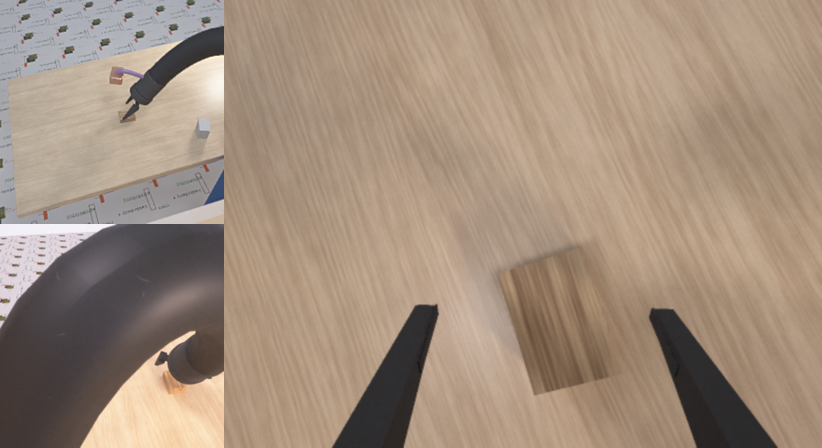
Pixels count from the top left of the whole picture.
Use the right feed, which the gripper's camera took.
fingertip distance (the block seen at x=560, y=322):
1.9 cm
